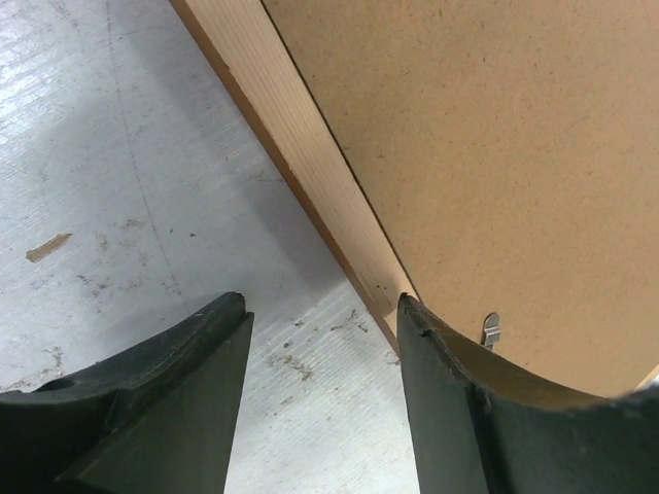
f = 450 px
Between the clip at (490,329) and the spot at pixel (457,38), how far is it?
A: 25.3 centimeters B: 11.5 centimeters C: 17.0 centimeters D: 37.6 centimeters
B: 11.5 centimeters
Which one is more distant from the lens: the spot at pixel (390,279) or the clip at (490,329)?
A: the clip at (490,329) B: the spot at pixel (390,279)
A: the clip at (490,329)
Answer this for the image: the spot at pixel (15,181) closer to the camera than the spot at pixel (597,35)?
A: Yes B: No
A: Yes
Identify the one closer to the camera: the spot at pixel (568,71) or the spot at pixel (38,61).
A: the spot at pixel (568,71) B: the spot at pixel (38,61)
B: the spot at pixel (38,61)
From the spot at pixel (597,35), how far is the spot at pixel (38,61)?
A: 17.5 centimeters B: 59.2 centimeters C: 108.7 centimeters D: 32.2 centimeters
A: 17.5 centimeters
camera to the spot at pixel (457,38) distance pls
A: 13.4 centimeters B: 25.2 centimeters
A: 13.4 centimeters
